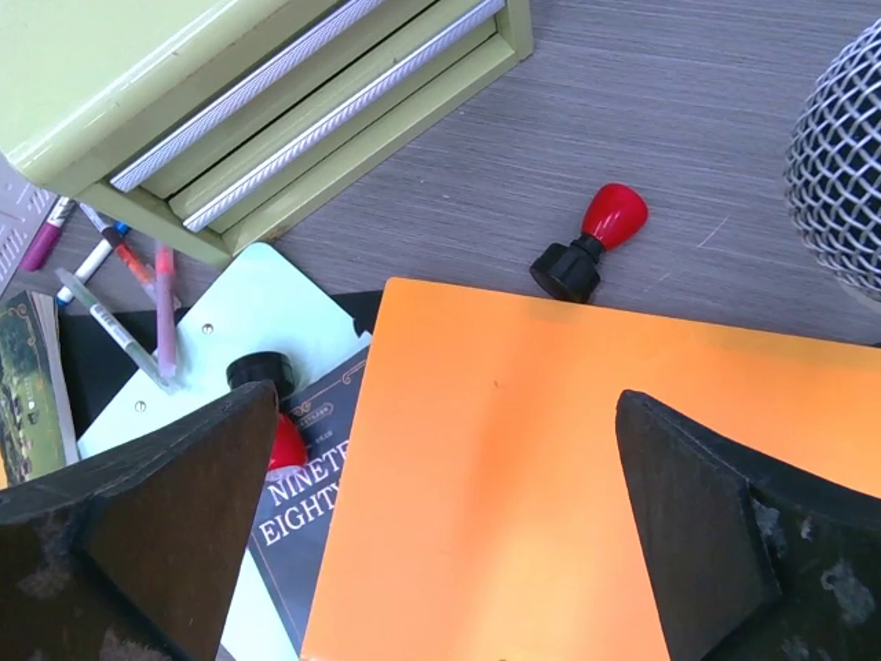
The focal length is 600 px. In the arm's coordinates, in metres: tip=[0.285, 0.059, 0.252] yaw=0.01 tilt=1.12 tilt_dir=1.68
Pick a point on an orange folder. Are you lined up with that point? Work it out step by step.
Orange folder: pixel (485, 565)
Spot straight below the gripper: (514, 440)
Offset right in the image ≈ -0.018 m
Offset up in the image ≈ -0.071 m
Image right, in the arm's axes = (cos(yaw), sin(yaw)) = (cos(0.01), sin(0.01)) = (1.000, 0.010)
Image up, in the arm's axes = (-sin(yaw), cos(yaw)) = (-0.010, 1.000)
Move = offset right * image right + offset up * image up = -0.018 * (1.000, 0.010) + (-0.071) * (-0.010, 1.000) = (-0.017, -0.071) m
Goal = tip + move = (0.285, 0.059) + (-0.017, -0.071) = (0.268, -0.012) m
Length of the move = sqrt((-0.017)^2 + (-0.071)^2) = 0.073 m
Lined up (within 0.02 m)? 0.073 >= 0.02, so no
